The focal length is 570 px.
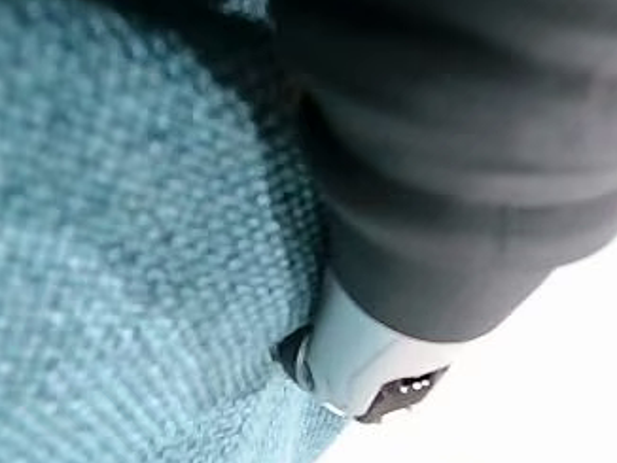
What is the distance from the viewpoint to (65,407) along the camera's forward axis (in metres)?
0.072

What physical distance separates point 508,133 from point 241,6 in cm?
4.2

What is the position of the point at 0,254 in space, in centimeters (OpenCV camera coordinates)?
(-3.5, 0.3, 6.3)

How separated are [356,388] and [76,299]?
47 mm

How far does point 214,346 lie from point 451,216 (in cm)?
4.0

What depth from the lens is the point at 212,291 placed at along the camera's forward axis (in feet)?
0.274

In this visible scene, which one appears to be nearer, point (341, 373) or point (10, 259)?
point (10, 259)

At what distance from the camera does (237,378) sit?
0.091 meters

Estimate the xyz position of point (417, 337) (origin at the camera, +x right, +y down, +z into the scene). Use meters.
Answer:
(0.016, 0.016, 0.085)

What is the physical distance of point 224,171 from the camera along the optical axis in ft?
0.264

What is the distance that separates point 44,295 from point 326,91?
0.137 feet

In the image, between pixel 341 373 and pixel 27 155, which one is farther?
pixel 341 373

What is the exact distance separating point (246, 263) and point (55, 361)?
3.0 cm

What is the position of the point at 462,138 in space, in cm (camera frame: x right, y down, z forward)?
(1.7, -1.0, 6.7)

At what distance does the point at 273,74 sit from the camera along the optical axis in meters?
0.085

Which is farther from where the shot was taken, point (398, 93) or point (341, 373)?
point (341, 373)

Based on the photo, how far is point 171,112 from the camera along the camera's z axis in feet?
0.245

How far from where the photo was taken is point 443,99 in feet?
0.210

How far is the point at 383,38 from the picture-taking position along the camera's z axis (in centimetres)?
6.4

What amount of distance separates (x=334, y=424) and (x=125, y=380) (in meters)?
0.086

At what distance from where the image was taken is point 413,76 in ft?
0.211
